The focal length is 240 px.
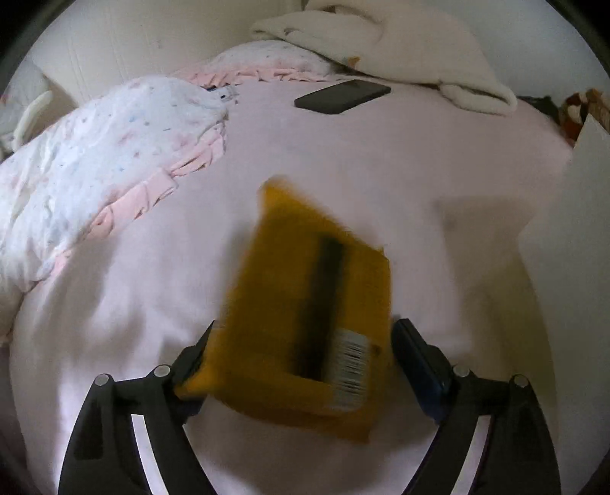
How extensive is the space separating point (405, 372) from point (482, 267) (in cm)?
8.1

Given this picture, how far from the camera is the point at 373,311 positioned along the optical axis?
88mm

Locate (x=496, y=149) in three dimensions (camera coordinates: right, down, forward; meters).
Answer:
(0.222, -0.131, 0.190)

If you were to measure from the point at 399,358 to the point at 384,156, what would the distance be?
0.16 meters

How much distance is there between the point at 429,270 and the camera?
4.60 inches

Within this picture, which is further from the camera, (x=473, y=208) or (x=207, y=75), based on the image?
(x=207, y=75)

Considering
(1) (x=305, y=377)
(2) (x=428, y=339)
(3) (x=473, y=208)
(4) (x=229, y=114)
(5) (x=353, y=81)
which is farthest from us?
(5) (x=353, y=81)

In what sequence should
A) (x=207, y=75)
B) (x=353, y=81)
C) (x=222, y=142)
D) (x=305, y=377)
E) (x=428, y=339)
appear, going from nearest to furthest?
(x=305, y=377) → (x=428, y=339) → (x=222, y=142) → (x=353, y=81) → (x=207, y=75)

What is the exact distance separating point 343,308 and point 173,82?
0.42m

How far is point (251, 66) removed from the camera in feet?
1.24

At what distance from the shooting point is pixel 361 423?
0.07m

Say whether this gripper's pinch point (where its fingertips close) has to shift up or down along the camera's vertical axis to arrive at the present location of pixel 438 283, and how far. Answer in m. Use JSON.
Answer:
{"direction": "up", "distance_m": 0.024}

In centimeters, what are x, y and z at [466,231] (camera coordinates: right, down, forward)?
(10.2, -1.8, 12.8)

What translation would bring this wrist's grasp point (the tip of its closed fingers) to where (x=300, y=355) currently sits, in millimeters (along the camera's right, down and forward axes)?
(-4, -7, -62)

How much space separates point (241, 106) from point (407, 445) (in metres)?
0.44

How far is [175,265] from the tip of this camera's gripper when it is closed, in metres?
0.10

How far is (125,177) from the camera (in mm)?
179

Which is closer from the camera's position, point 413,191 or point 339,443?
point 339,443

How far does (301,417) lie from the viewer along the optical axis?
2.51 inches

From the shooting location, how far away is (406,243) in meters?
0.13

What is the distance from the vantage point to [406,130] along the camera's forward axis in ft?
0.70

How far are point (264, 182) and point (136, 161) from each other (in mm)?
157

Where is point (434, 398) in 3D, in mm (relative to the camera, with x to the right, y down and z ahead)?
(43, 48, 63)

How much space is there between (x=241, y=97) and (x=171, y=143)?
8.97 inches

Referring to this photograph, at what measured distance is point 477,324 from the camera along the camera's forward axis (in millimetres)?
95

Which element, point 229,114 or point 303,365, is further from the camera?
point 229,114

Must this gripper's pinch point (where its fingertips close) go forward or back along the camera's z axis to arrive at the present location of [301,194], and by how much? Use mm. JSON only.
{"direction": "forward", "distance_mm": 34}
